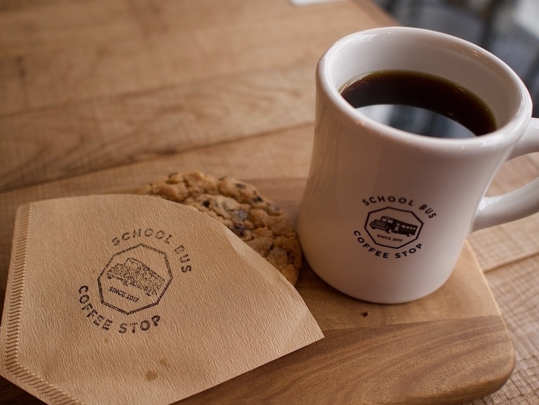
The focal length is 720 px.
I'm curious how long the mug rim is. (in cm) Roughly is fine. 8 cm.
